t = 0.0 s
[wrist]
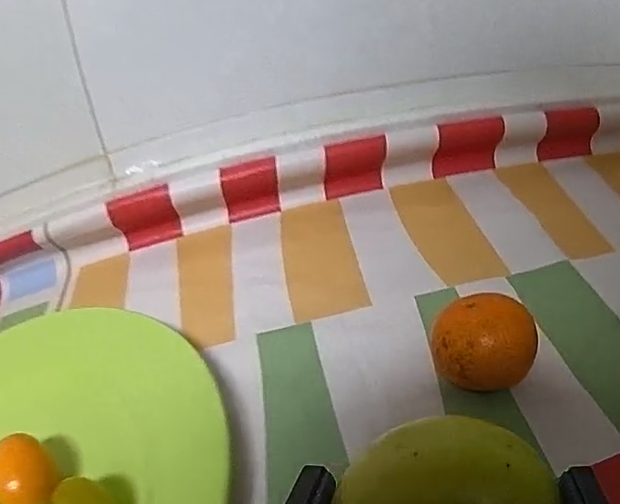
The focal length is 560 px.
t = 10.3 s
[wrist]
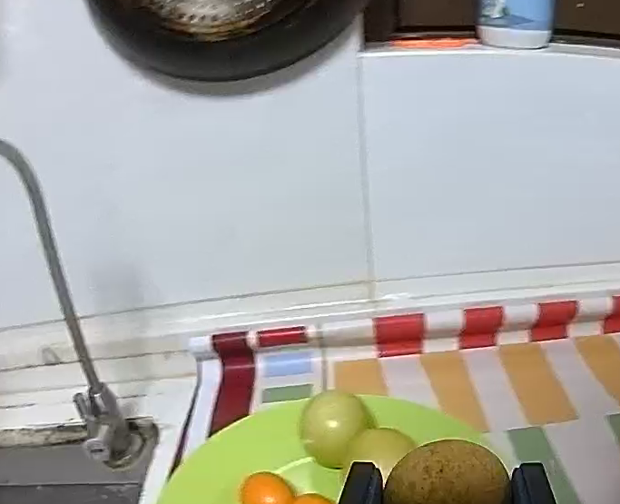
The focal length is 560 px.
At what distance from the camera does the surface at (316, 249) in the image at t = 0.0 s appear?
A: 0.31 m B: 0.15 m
A
